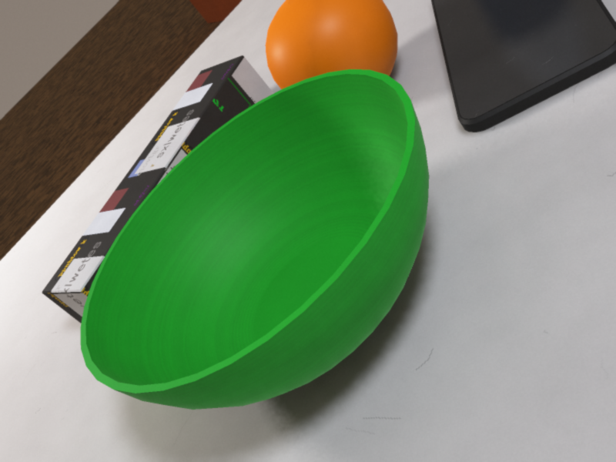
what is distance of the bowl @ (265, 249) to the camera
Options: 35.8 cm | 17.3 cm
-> 35.8 cm
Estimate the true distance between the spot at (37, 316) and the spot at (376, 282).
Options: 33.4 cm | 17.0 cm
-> 33.4 cm
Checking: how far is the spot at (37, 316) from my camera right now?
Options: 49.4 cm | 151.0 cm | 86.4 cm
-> 49.4 cm
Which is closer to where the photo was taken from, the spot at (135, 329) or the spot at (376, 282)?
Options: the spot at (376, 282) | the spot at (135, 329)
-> the spot at (376, 282)
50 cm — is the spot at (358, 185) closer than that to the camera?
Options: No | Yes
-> Yes
